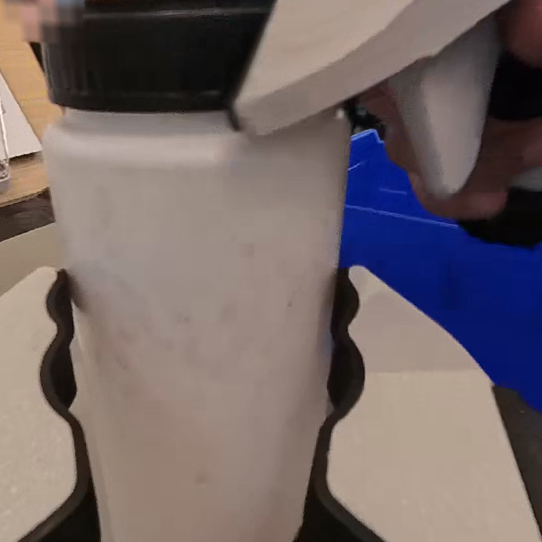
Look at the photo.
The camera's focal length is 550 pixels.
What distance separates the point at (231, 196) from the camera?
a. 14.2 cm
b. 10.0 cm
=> b
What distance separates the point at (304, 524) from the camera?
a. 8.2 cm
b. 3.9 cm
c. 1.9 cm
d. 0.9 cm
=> a
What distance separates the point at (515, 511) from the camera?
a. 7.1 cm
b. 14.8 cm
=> a
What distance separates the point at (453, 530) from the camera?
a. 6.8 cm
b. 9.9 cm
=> a
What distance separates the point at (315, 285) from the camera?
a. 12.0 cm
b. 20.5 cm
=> a
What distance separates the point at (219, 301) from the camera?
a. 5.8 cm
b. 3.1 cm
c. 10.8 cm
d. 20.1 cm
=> c
